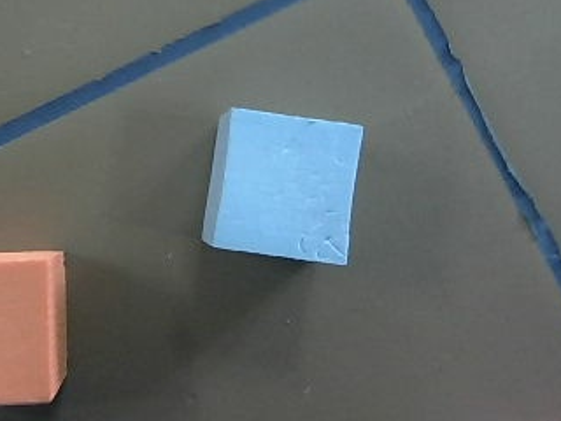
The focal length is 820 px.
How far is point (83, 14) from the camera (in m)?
0.424
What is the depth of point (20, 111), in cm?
41.8
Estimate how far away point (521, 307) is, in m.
0.415
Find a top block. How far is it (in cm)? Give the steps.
Position in the image: (284, 169)
Endpoints: (274, 254), (292, 115)
Span in the image = √((292 - 274)² + (254 - 115)²) = 140 px
Real span ≈ 6.1 cm
Distance = focal length × real span / span in the image = 820 × 6.1 / 140 = 35.7 cm
